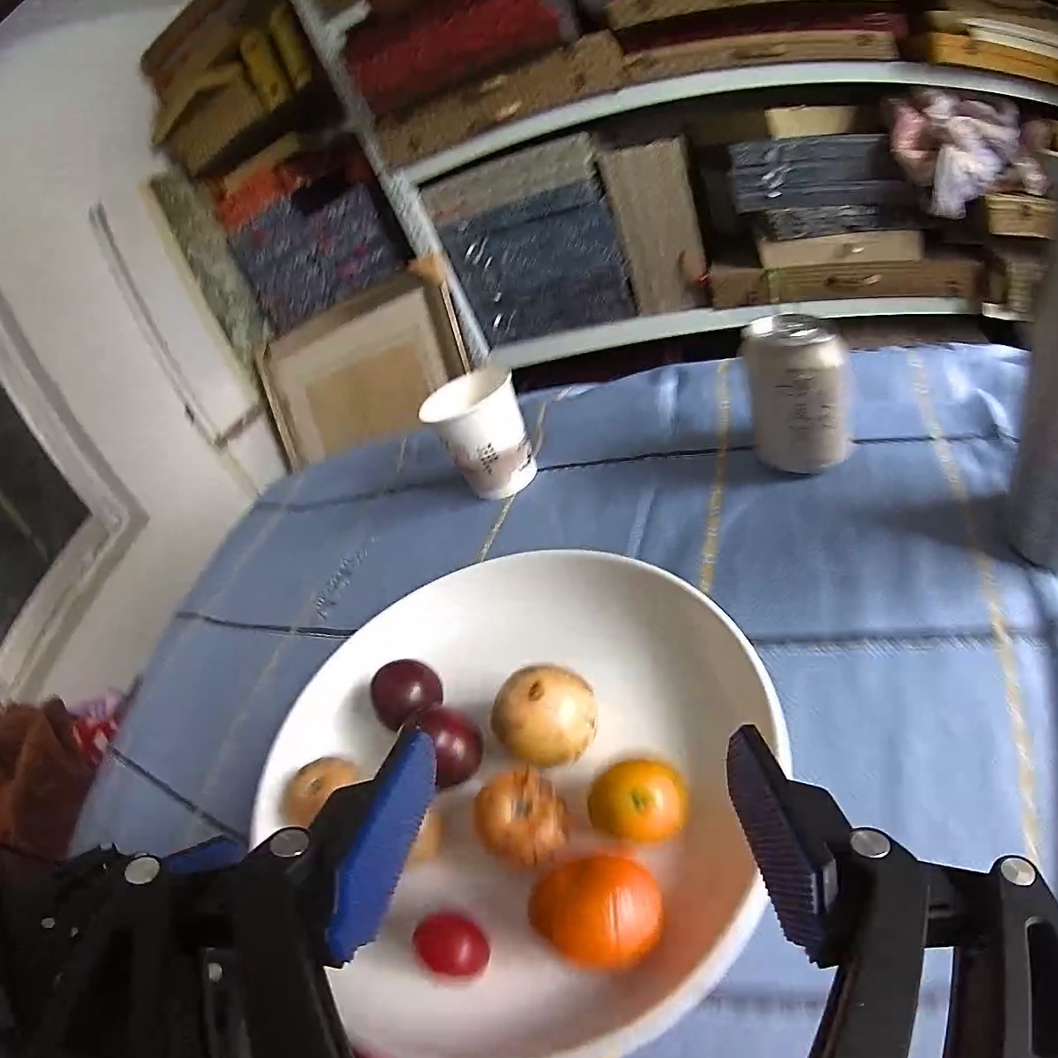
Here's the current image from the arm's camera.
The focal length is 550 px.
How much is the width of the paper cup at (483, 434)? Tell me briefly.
I'd say 6.2 centimeters.
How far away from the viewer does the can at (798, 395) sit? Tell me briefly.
It's roughly 28.2 centimeters from the lens.
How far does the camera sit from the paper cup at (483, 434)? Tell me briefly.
It's 36.9 centimeters away.
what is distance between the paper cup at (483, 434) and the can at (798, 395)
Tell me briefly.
21.2 centimeters or so.
